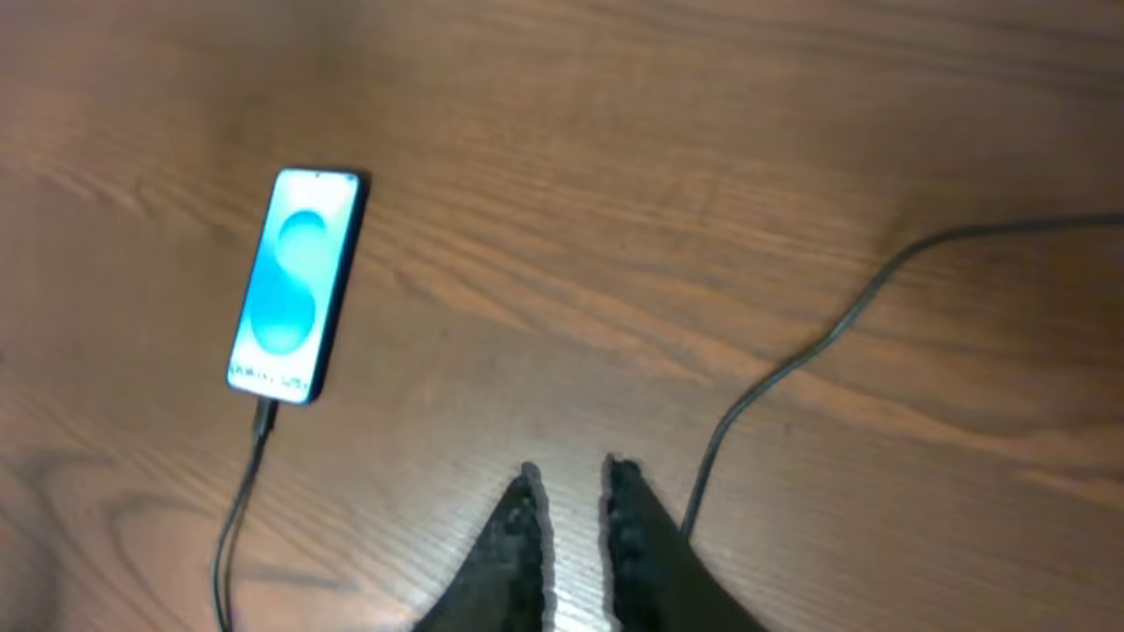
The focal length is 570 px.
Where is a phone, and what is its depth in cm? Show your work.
Position in the image: (318, 201)
Endpoints: (270, 396), (324, 169)
Apparent size = √((324 − 270)² + (396 − 169)²) = 233 px
Real size ≈ 15.7 cm
Distance = focal length × real size / apparent size = 570 × 15.7 / 233 = 38.4 cm
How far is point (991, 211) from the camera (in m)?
0.278
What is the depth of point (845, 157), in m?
0.302
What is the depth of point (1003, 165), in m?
0.280
